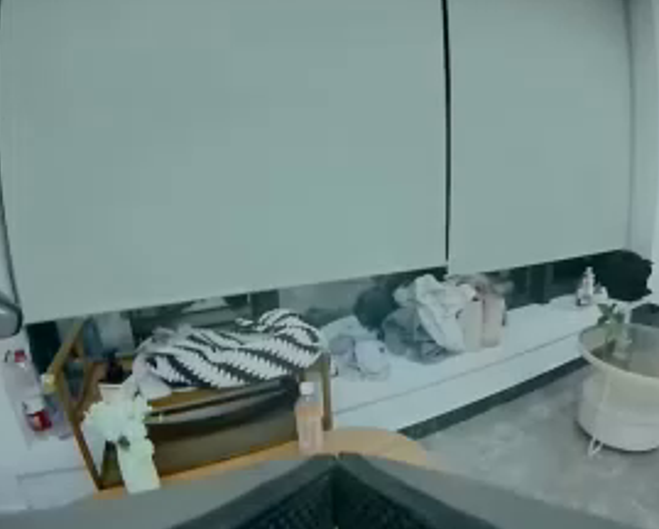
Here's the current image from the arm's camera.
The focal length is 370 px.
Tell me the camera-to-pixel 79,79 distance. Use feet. 3.4 ft
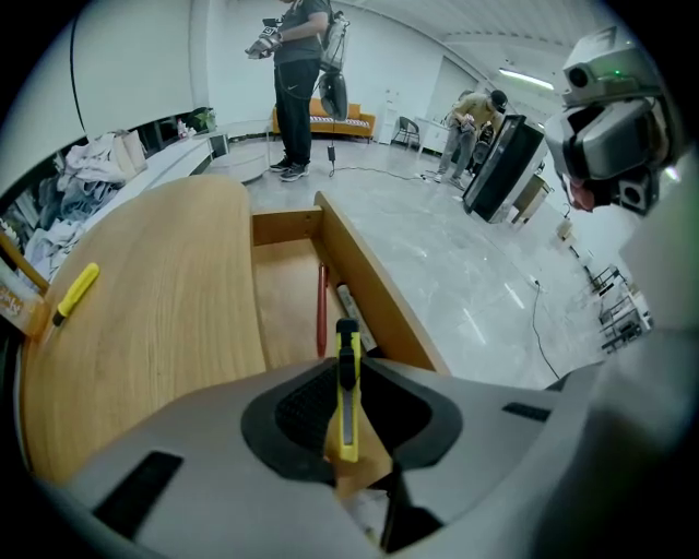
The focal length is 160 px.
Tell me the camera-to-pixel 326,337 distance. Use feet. 0.7 ft
